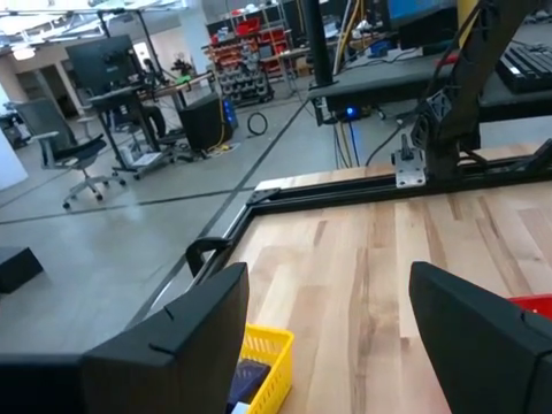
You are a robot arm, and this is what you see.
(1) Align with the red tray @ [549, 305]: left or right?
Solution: Right, judging by the image.
